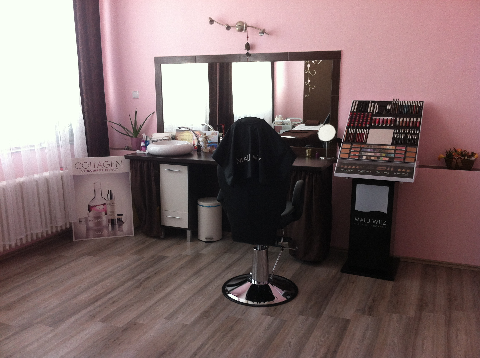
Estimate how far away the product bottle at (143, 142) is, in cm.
496.0
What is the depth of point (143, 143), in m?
4.94
